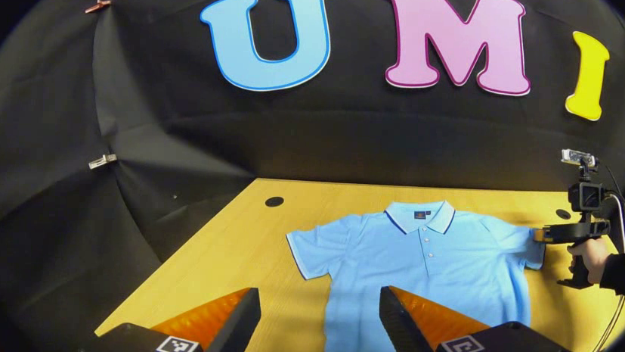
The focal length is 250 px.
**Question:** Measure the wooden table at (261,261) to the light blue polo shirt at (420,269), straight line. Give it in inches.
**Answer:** about 12.0 inches

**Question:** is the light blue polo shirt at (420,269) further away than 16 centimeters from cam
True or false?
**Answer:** true

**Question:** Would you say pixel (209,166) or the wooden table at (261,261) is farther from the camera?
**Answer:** pixel (209,166)

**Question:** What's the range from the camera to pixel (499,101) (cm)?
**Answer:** about 40.6 centimeters

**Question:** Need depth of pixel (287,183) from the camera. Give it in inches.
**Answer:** about 29.8 inches

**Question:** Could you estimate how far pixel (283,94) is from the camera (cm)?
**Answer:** about 54.2 centimeters

